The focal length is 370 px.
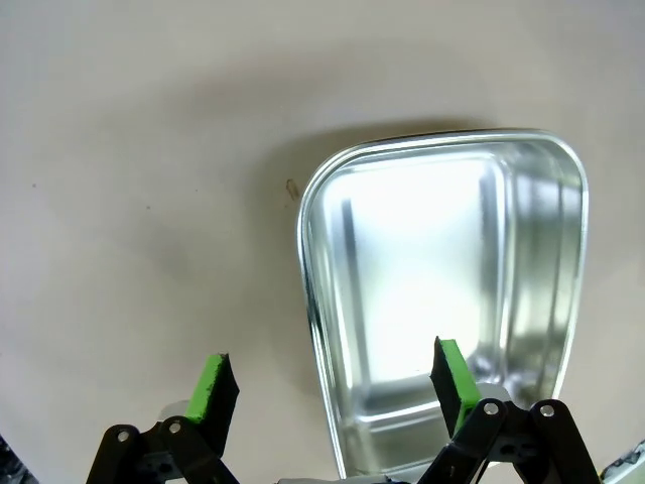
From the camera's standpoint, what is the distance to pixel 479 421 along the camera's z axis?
0.085 m

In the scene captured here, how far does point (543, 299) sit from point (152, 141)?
0.222 m

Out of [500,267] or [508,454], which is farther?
[500,267]

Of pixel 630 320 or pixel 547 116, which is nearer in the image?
pixel 547 116

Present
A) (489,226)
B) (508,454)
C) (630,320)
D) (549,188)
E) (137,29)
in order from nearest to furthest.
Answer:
(508,454) → (137,29) → (549,188) → (489,226) → (630,320)

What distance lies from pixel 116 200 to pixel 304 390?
0.150 m

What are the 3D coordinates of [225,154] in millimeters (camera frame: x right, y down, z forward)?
(-46, -43, 164)

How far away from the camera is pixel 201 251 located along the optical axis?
176mm

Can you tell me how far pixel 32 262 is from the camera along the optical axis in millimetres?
166

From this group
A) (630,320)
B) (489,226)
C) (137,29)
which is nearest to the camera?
(137,29)

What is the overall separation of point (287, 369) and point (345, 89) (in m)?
0.153

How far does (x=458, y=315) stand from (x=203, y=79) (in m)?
0.186

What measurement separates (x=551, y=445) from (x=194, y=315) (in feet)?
0.564

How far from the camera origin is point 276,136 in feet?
0.539

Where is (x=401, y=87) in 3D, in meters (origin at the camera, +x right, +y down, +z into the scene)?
(0.038, -0.078, 0.163)

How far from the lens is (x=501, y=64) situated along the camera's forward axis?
0.535 feet

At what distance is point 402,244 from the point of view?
0.606 ft

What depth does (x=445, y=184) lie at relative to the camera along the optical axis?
178 mm

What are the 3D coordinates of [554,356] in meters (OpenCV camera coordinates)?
(0.134, 0.063, 0.175)

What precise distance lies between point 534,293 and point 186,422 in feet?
0.609

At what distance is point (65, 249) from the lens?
6.56 inches

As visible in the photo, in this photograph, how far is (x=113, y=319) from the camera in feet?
0.594
